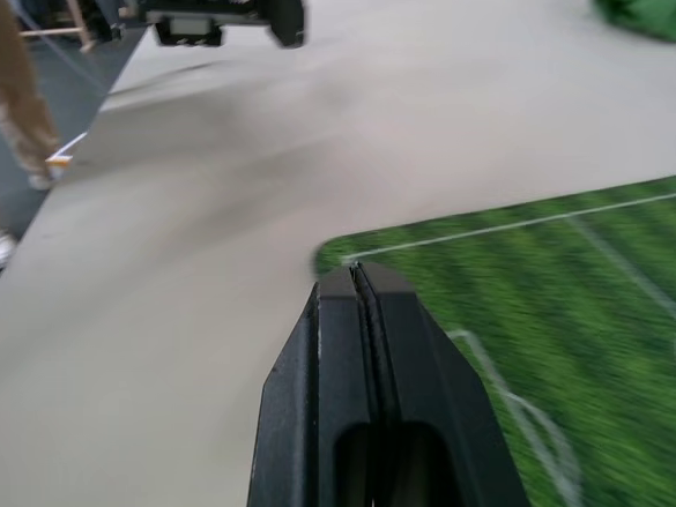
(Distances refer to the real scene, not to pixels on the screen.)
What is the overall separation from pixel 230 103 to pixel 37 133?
1201mm

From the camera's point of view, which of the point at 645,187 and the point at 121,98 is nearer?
the point at 645,187

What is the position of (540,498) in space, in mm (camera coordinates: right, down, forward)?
(52, 63, 118)

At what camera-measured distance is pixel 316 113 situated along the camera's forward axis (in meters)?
0.30

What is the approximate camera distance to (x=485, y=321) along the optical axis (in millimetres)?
162

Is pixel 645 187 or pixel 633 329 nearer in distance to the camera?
pixel 633 329

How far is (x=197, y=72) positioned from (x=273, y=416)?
38.0 centimetres

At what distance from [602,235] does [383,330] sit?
16.5cm

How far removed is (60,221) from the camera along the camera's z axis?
226 mm

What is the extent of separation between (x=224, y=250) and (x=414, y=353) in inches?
5.91

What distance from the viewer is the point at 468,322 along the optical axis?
0.16 metres

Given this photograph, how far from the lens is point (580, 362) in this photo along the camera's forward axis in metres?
0.15

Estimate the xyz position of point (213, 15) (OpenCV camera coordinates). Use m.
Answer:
(-0.070, -0.133, 0.250)

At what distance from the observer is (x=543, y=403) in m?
0.14

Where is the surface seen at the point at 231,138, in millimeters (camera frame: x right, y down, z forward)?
(-66, -72, 282)

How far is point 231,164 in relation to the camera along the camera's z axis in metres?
0.26

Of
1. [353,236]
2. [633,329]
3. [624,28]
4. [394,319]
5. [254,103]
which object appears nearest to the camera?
[394,319]

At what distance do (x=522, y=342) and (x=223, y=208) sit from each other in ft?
0.49

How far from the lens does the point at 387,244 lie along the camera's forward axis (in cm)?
19.8

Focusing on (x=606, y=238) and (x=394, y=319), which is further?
(x=606, y=238)

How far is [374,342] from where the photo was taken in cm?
6.8

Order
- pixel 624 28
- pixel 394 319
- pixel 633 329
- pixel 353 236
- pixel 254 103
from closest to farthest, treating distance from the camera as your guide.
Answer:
pixel 394 319 < pixel 633 329 < pixel 353 236 < pixel 254 103 < pixel 624 28
